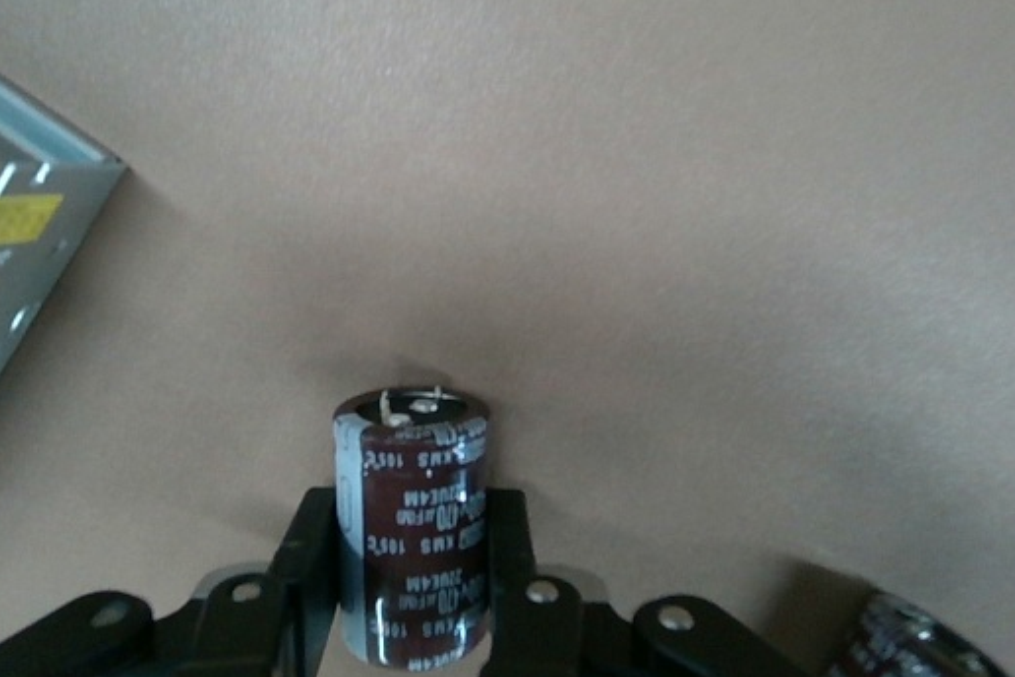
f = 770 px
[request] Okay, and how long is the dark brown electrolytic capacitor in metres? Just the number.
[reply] 0.052
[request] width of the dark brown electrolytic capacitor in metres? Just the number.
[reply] 0.027
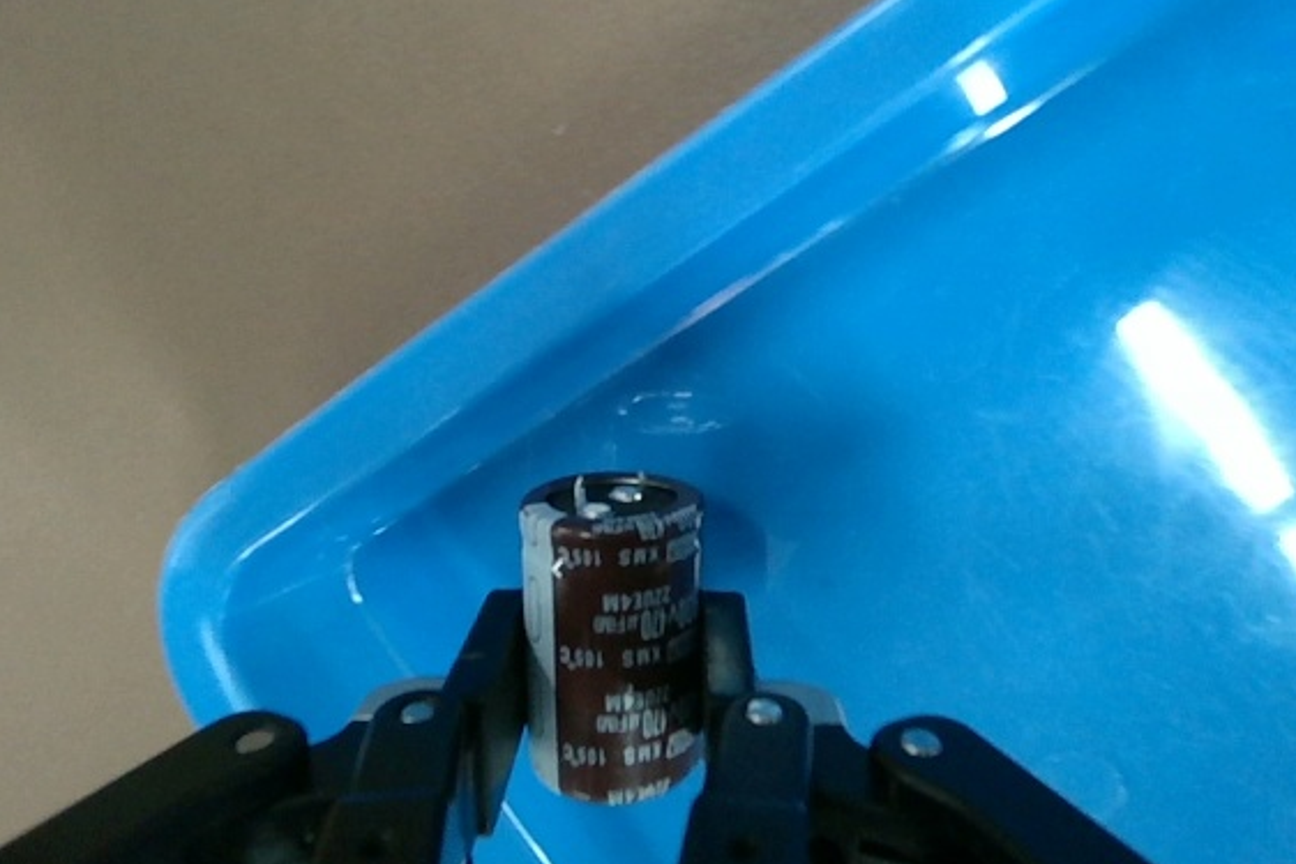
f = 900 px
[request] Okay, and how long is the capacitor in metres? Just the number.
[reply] 0.052
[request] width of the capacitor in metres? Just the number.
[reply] 0.027
